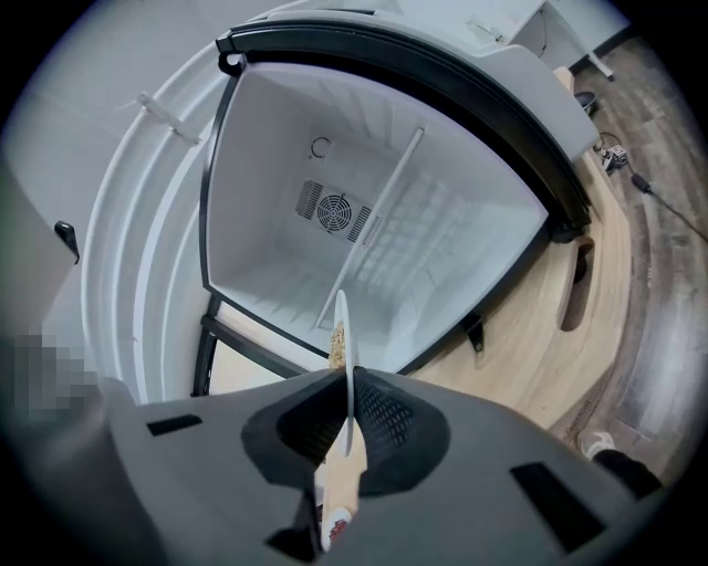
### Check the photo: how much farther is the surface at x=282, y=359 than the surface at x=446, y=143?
Looks like 96.2 centimeters.

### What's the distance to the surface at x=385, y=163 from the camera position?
I'd say 29.9 centimeters.

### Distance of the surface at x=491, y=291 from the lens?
The depth is 18.1 centimeters.

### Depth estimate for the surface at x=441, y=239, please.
Looks like 34.4 centimeters.

